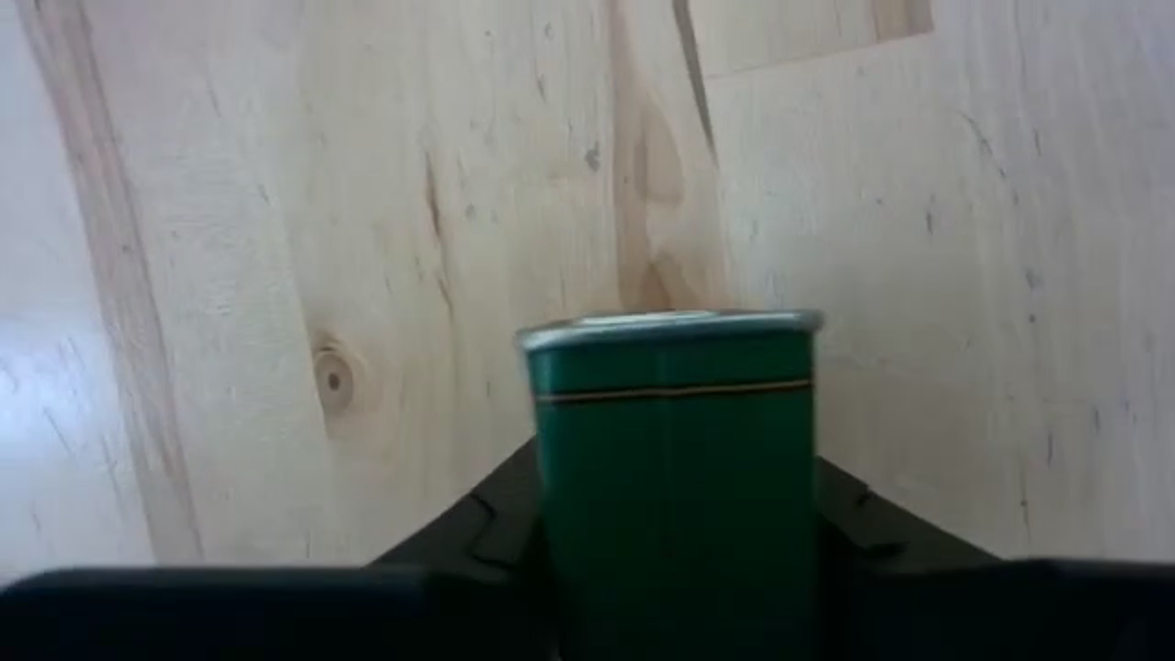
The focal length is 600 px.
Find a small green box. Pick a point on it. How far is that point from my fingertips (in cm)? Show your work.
Where the fingertips would meet: at (647, 439), depth ~ 11.0 cm
Small green box: at (671, 392), depth ~ 6.4 cm
Ahead = object depth - fingertip depth = 6.4 - 11.0 = -4.6 cm
Right of the fingertips ~ -0.2 cm
Down from the fingertips ~ -1.3 cm
Total distance = sqrt(ahead**2 + right**2 + down**2) = sqrt((-4.6)**2 + (-0.2)**2 + (-1.3)**2) = 4.8 cm
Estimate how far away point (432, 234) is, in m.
0.121
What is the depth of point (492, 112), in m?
0.120
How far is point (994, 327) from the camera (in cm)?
11.4
